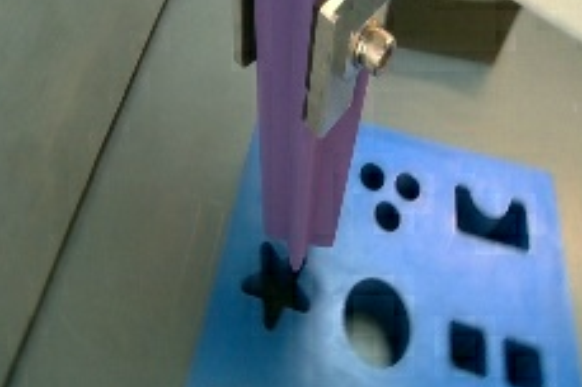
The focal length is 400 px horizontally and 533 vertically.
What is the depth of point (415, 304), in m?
0.258
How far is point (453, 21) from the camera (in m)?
0.399
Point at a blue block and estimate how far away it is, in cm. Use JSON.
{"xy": [481, 375], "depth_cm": 24.3}
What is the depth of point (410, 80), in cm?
41.0
